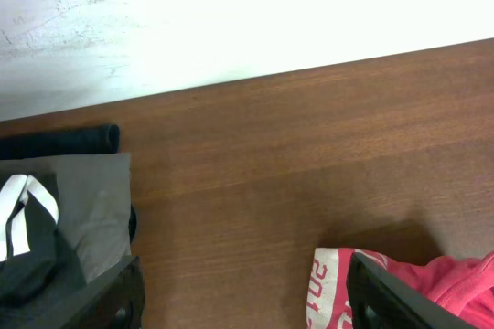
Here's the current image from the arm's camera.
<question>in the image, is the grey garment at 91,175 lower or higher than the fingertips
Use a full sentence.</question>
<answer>The grey garment at 91,175 is higher in the image.</answer>
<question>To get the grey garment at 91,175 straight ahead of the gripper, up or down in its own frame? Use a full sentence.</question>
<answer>In the gripper's frame, pointing straight at the grey garment at 91,175 requires the gripper to move down.</answer>
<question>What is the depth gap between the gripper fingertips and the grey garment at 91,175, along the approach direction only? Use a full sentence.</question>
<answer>The gripper's remaining advance to be level with the grey garment at 91,175 is 0.208 m.</answer>
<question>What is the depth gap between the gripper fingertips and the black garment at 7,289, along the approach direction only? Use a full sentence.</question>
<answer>The gripper's remaining advance to be level with the black garment at 7,289 is 0.114 m.</answer>
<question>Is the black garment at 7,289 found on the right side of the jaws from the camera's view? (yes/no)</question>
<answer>no</answer>
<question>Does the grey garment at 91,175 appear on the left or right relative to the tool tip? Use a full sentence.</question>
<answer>With the gripper as reference, the grey garment at 91,175 sits to the left.</answer>
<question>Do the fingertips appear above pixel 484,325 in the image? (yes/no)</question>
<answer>Yes.</answer>
